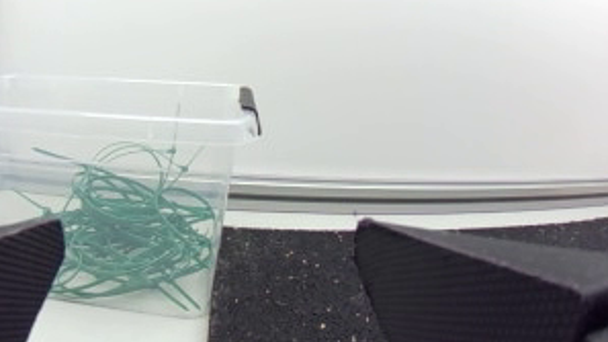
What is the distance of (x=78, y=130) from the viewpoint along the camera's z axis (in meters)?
0.289

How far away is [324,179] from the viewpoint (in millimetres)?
653

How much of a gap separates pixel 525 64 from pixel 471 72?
10.3 cm

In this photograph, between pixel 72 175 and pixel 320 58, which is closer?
pixel 72 175

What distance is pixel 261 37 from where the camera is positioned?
590mm

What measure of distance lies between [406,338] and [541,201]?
723 mm

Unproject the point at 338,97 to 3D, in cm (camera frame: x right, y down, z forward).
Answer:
(4.9, -10.0, 63.3)

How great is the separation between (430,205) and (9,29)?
2.143 ft

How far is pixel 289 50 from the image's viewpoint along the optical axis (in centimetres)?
60.1

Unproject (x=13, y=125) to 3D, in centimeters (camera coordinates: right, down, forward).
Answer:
(-20.3, -2.7, 28.0)

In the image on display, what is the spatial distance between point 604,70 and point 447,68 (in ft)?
1.118

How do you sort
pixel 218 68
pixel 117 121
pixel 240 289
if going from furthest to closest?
pixel 218 68 → pixel 240 289 → pixel 117 121

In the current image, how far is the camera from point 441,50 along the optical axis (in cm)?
63.3

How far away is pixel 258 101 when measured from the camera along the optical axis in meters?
0.617

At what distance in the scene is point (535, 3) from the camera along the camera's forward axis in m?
0.633

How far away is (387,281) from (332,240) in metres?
0.445

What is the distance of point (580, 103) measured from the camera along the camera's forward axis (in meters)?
0.702

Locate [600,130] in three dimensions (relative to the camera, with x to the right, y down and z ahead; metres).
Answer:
(0.552, -0.051, 0.727)

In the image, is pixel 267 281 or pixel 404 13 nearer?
pixel 267 281

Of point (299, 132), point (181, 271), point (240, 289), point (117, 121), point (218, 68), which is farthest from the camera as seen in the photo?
point (299, 132)

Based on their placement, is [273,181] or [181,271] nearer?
[181,271]

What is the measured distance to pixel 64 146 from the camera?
0.295 meters

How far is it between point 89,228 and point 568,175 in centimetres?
76.2
